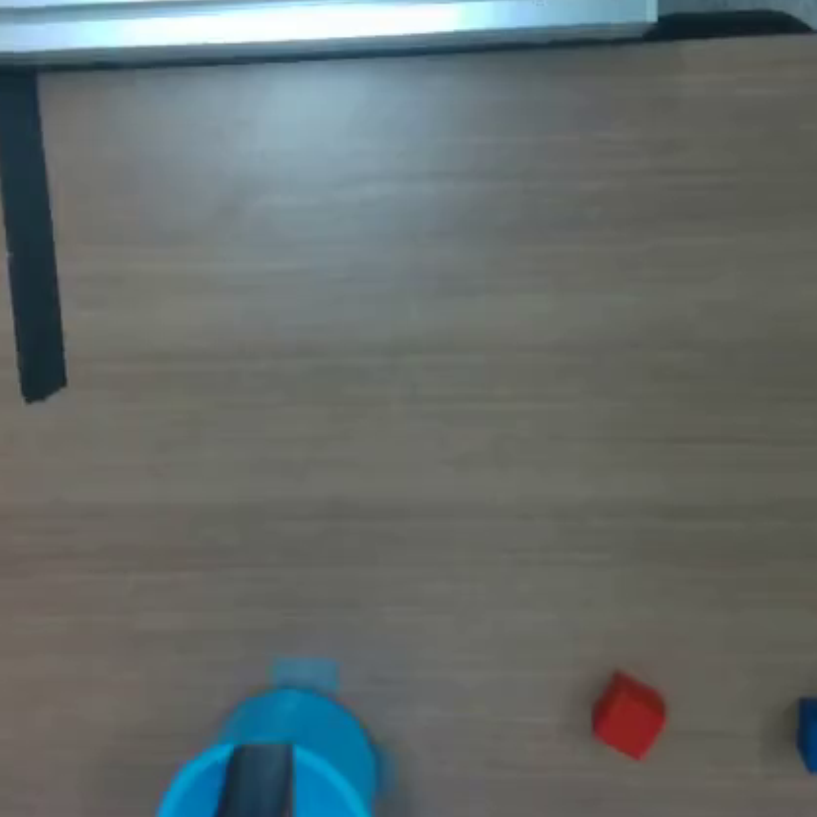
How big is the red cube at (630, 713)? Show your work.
Real span ≈ 3.2 cm
Endpoints: (612, 744), (647, 686)
Span in pixels = √((647 − 612)² + (744 − 686)²) = 68 px
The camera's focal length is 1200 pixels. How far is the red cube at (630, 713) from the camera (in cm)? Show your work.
Distance from the camera = focal length × real span ÷ span in pixels = 1200 × 3.2 ÷ 68 = 56.5 cm
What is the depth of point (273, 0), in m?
0.494
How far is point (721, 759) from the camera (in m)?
0.587
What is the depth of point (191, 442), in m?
0.588
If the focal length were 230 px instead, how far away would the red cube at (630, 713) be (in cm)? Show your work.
Distance from the camera = focal length × real span ÷ span in pixels = 230 × 3.2 ÷ 68 = 10.8 cm
